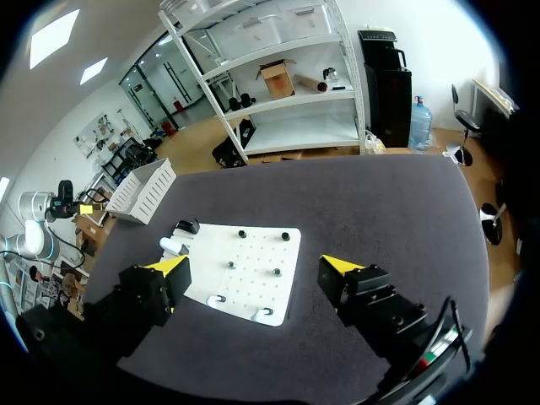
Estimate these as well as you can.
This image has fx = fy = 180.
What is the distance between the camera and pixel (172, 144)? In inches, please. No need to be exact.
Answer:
roughly 138 inches
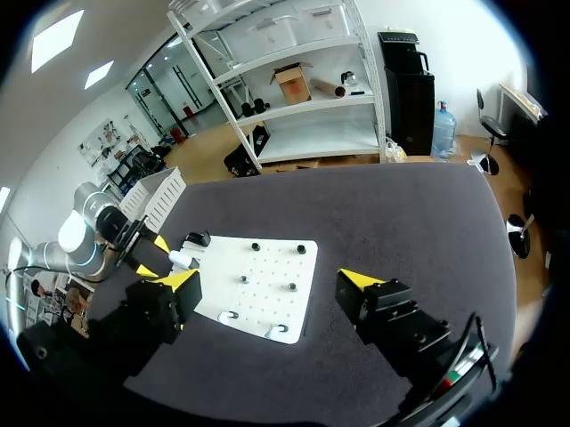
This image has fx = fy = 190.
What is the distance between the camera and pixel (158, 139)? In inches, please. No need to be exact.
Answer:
roughly 159 inches
